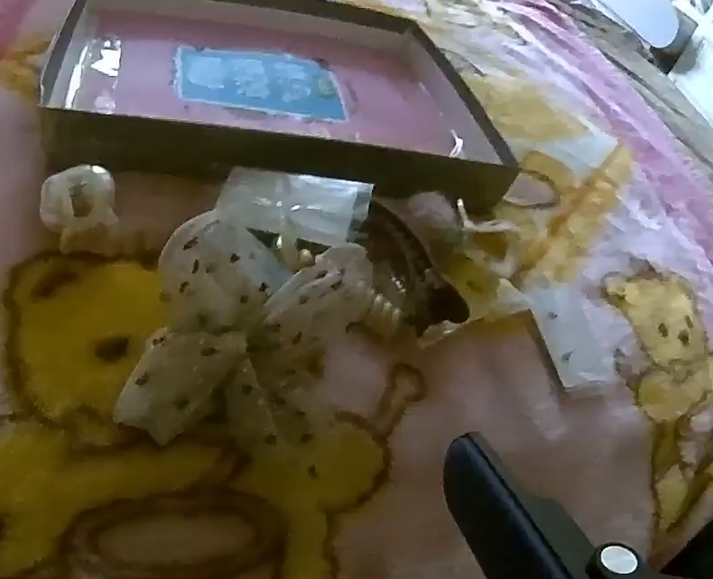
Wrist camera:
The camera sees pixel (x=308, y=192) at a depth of 29 centimetres.
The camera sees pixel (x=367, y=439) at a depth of 24 centimetres.
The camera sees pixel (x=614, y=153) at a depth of 57 centimetres.
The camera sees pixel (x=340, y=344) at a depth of 26 centimetres.
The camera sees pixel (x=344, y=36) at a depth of 48 centimetres.
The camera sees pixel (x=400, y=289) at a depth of 27 centimetres.
